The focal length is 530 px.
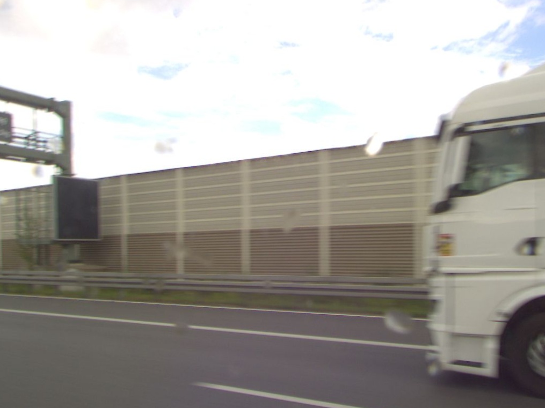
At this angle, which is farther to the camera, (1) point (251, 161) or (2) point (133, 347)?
(1) point (251, 161)

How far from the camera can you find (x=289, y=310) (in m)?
15.6

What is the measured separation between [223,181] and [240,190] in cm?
110

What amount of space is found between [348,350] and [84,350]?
168 inches

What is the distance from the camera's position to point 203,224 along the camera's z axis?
25232 millimetres

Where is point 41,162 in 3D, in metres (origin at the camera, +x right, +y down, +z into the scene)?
(-11.71, -2.00, 27.51)

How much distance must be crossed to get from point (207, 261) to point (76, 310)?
10082mm

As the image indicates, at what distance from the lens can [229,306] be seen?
16.6m

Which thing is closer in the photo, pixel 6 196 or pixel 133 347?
pixel 133 347

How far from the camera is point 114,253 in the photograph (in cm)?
2844

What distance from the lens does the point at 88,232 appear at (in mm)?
26949

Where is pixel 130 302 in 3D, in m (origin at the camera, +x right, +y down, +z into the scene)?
(-4.76, 3.19, 17.72)

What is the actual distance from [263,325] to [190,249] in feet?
47.4

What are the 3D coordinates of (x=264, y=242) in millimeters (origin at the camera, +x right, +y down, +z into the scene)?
(-337, 1605, 22882)

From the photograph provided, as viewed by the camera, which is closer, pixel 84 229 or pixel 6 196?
pixel 84 229

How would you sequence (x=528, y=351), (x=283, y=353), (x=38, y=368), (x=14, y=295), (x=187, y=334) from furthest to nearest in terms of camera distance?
(x=14, y=295) → (x=187, y=334) → (x=283, y=353) → (x=38, y=368) → (x=528, y=351)

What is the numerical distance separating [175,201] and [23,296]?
854 centimetres

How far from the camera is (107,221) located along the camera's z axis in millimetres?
29172

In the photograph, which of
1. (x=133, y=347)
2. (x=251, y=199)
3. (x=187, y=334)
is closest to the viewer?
(x=133, y=347)

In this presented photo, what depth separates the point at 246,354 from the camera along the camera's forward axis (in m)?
8.14

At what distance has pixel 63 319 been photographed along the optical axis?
12.7m

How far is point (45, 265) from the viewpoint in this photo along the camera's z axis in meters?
26.8

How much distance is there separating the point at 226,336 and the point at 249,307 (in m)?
6.26
